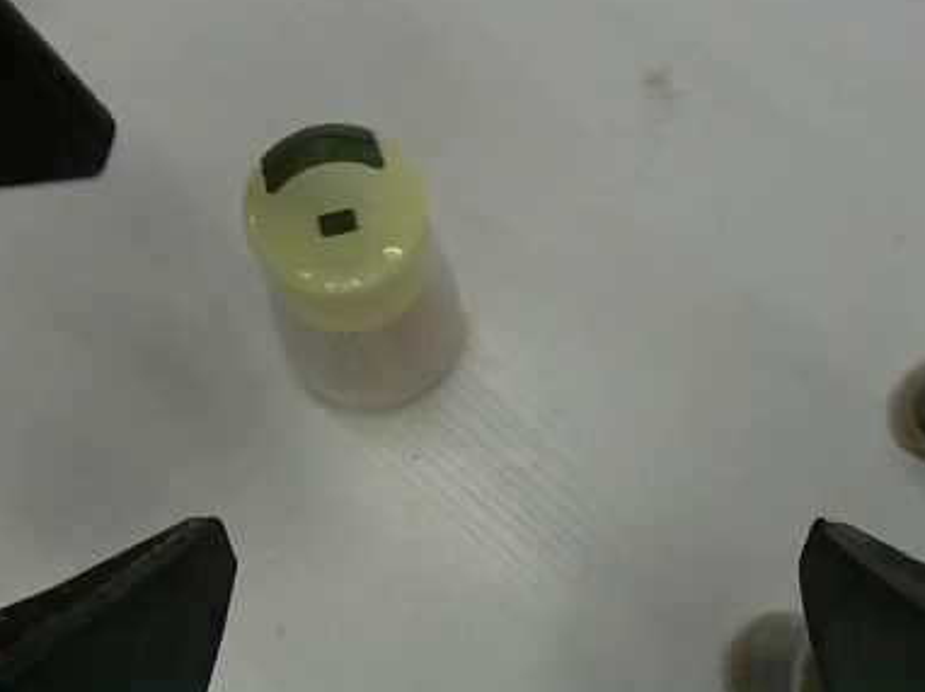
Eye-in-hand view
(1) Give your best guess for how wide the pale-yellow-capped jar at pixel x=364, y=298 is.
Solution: Close to 43 millimetres.
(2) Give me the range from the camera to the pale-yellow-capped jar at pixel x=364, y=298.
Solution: Roughly 237 millimetres from the viewpoint.
